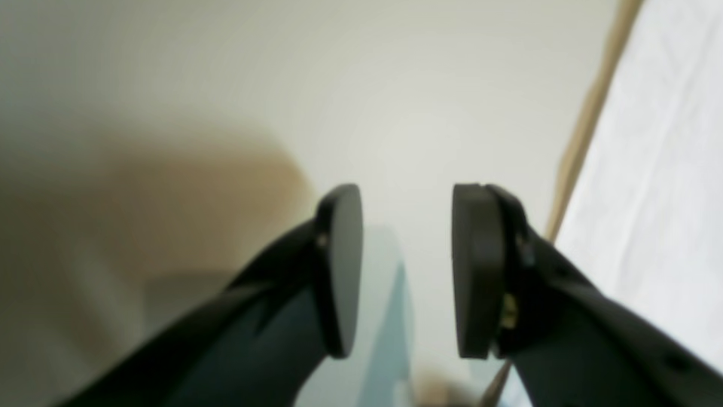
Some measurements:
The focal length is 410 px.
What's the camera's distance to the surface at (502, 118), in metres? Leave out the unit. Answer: 0.185
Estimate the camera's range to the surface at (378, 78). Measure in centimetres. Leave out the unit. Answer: 20.4
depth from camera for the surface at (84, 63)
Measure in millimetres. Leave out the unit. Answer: 242
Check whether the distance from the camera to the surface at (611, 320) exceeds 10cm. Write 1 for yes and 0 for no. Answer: 0
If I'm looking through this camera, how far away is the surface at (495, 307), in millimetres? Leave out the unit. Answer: 84
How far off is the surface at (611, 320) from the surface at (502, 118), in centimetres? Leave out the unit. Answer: 13.9
